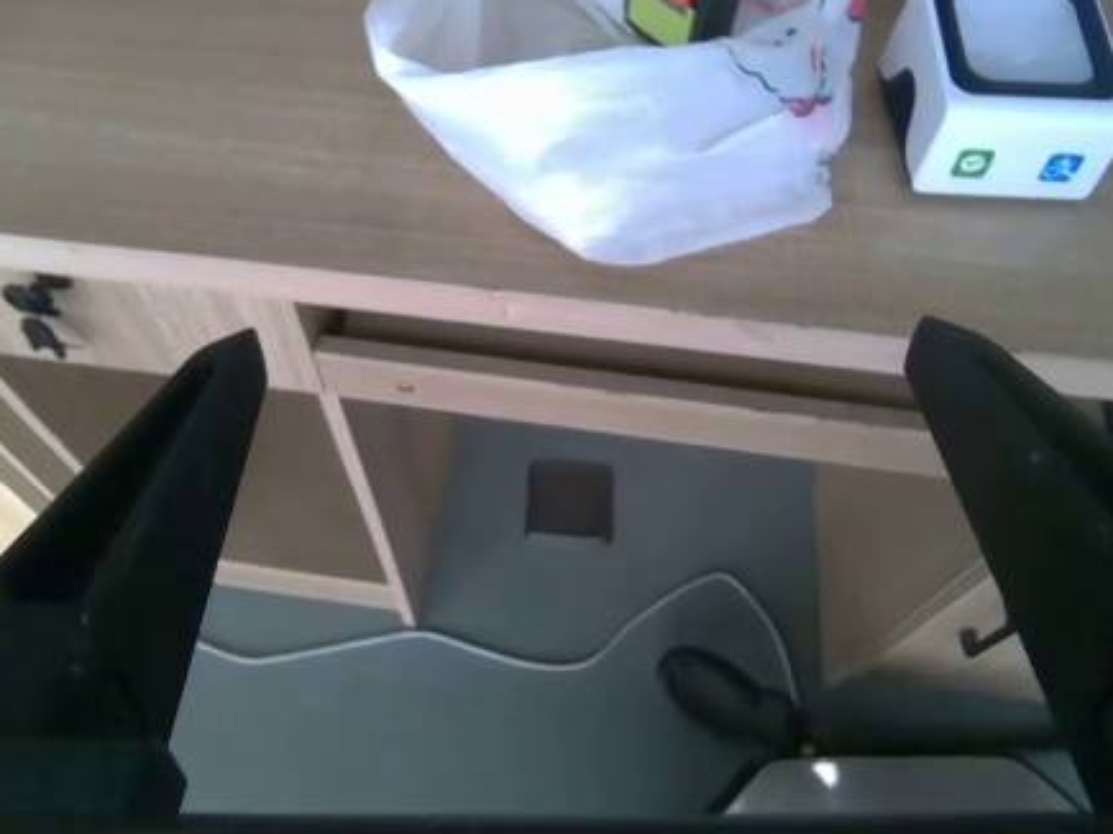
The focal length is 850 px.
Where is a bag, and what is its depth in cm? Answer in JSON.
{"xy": [633, 131], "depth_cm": 37.6}
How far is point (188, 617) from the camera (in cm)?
10.2
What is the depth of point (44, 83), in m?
0.50
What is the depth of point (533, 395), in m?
0.53
